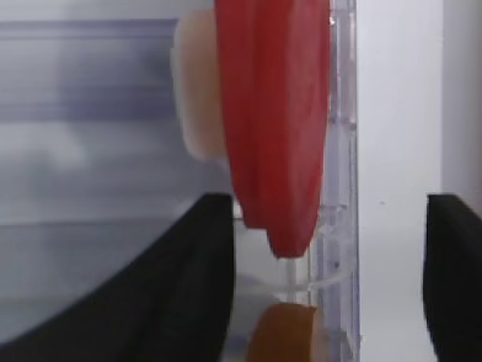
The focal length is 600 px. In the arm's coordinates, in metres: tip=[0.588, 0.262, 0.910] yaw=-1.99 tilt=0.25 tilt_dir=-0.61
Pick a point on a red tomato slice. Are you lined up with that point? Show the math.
Red tomato slice: pixel (293, 46)
Where the gripper would land: (324, 190)
Gap right in the picture ≈ -0.008 m
Gap up in the picture ≈ 0.038 m
Picture right, in the arm's axes = (cos(yaw), sin(yaw)) = (cos(-1.99), sin(-1.99)) = (-0.407, -0.913)
Picture up, in the arm's axes = (-sin(yaw), cos(yaw)) = (0.913, -0.407)
Move = gap right * picture right + gap up * picture up = -0.008 * (-0.407, -0.913) + 0.038 * (0.913, -0.407) = (0.038, -0.008) m
Target = tip + move = (0.588, 0.262) + (0.038, -0.008) = (0.626, 0.254) m
Distance to move = sqrt(0.038^2 + (-0.008)^2) = 0.039 m
Lined up (within 0.02 m)? 0.039 >= 0.02, so no
